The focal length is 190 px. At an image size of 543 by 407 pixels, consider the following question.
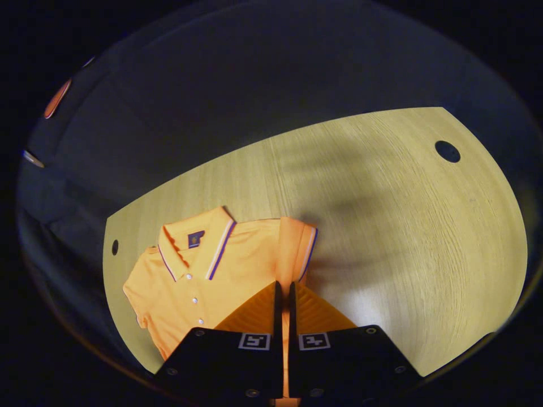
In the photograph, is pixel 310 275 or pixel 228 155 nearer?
pixel 310 275

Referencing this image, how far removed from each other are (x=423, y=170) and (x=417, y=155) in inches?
1.34

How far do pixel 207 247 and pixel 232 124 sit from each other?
222 mm

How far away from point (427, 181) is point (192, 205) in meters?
0.39

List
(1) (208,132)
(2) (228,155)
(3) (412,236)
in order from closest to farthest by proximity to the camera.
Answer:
(3) (412,236) < (1) (208,132) < (2) (228,155)

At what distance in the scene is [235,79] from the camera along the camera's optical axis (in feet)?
0.58

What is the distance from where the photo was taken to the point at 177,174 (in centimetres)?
36.5

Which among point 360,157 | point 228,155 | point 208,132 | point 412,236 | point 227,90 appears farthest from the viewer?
point 228,155

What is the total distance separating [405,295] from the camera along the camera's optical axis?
14.2cm

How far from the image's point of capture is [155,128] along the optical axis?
0.723ft

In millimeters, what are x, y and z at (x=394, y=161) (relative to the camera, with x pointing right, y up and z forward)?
(184, 74, 221)

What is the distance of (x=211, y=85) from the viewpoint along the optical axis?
177mm

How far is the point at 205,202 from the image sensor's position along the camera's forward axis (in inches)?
12.01

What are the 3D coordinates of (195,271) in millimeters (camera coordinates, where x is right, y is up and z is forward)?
(-120, -117, 246)

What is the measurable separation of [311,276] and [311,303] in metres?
0.10

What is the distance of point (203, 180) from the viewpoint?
13.06 inches

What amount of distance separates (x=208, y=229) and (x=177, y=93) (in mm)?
233

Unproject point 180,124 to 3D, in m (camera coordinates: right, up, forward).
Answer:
(-0.142, 0.140, 0.231)

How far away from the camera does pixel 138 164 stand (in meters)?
0.29

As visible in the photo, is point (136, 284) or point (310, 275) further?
point (136, 284)

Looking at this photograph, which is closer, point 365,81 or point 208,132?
point 365,81

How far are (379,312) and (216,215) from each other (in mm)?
273

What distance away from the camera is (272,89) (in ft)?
0.67
